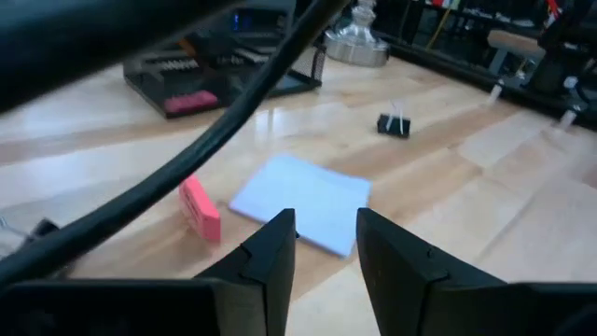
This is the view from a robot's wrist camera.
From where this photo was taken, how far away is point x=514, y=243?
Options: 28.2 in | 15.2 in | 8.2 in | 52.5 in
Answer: 8.2 in
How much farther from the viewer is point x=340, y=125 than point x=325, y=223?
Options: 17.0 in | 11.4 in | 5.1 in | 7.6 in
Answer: 5.1 in
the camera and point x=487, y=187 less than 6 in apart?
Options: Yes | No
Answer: No
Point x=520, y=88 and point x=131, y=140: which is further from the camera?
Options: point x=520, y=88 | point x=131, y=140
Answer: point x=520, y=88
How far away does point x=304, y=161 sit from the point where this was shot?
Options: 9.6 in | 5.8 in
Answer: 9.6 in
